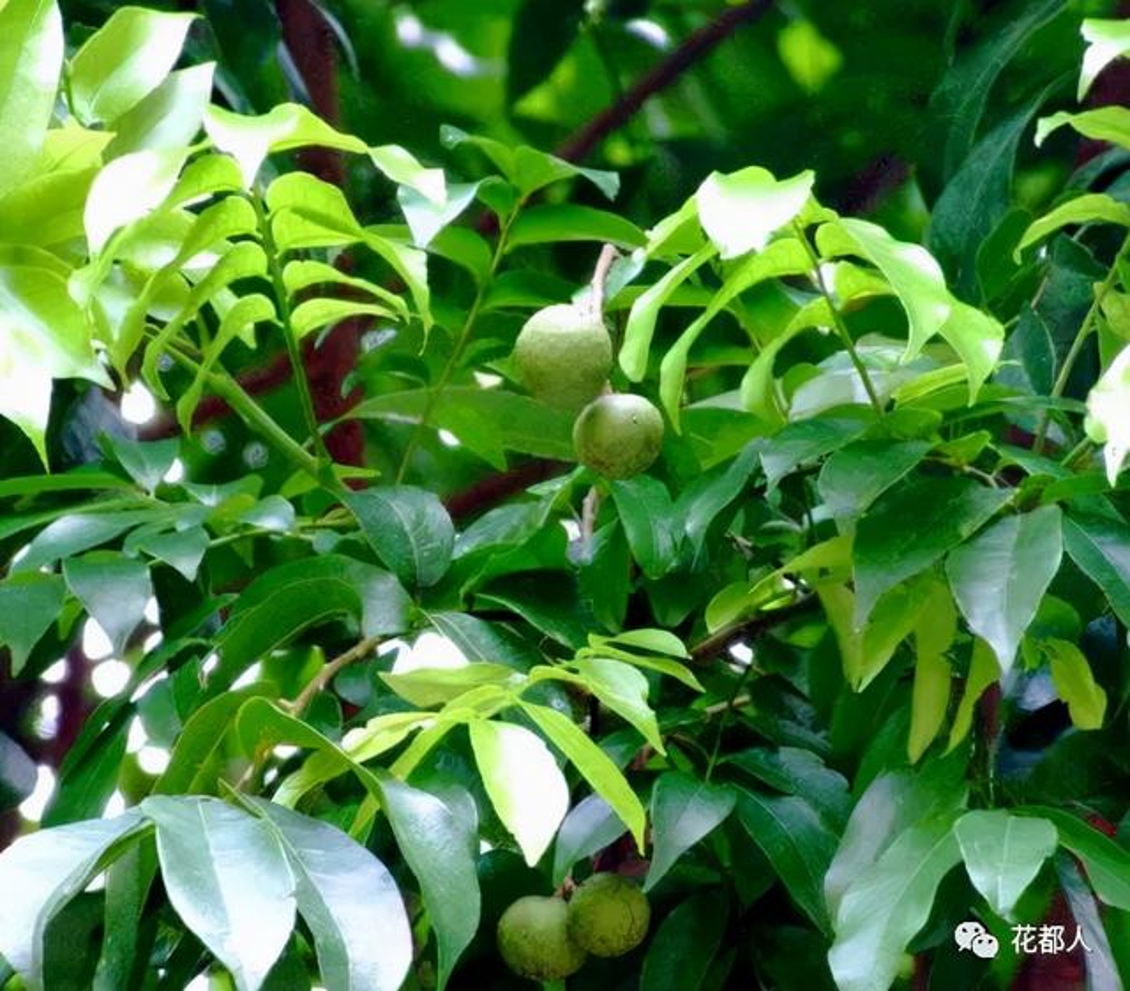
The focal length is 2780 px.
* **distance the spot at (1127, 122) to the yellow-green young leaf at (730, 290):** 11.6 centimetres.
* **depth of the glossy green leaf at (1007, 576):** 69.2 centimetres.
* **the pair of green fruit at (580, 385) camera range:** 75.7 centimetres.
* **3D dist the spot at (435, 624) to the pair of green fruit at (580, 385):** 7.7 centimetres.
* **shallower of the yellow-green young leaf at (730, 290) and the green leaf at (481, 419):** The yellow-green young leaf.
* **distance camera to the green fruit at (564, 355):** 75.0 centimetres.
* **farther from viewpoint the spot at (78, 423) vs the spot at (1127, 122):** The spot at (78, 423).
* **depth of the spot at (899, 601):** 74.5 centimetres.
